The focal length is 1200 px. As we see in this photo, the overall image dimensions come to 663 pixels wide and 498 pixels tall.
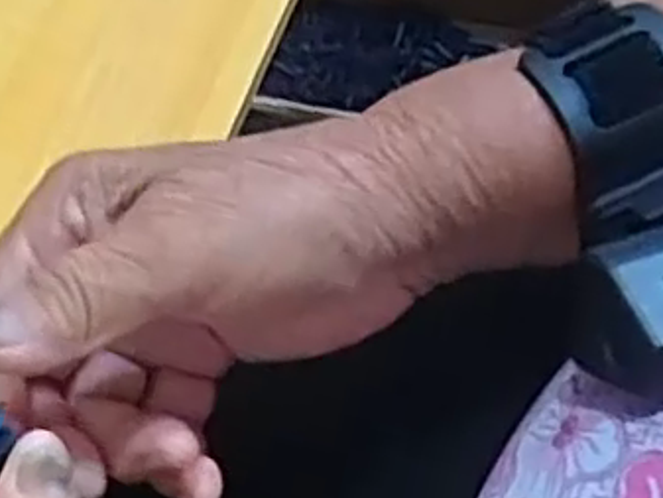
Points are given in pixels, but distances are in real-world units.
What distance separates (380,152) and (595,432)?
8.5 centimetres

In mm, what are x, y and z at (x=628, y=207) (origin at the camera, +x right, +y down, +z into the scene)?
(71, -9, 299)

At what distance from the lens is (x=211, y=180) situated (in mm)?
275

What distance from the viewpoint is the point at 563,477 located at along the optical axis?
0.292 m

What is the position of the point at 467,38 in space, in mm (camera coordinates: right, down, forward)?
(110, -172, 1022)

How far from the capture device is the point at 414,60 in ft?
3.329

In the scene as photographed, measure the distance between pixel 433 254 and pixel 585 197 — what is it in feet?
0.126

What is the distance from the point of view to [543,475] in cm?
30.1

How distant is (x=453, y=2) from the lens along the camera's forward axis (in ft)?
3.223

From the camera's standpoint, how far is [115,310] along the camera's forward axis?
0.261 meters

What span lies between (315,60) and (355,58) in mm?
32

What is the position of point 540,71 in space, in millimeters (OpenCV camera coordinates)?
(49, -42, 297)

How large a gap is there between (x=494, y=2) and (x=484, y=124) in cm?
70.4

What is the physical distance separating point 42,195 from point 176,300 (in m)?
0.053

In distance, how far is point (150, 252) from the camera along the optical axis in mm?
264

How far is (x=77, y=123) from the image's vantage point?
15.87 inches

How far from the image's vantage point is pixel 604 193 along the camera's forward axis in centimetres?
30.0
